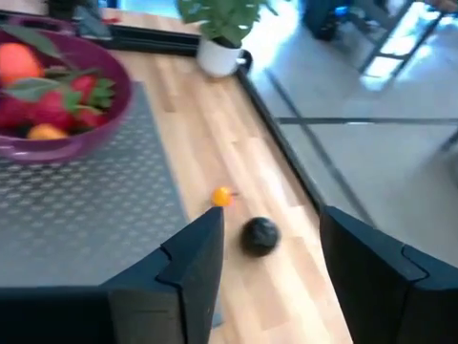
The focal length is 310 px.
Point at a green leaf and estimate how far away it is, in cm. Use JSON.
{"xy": [29, 89], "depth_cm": 26.9}
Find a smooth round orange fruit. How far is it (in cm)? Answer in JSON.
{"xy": [16, 66], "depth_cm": 27.8}
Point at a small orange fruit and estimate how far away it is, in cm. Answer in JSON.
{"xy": [222, 194], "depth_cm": 48.6}
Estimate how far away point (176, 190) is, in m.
0.324
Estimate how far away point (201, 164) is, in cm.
54.6
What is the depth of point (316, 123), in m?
2.358
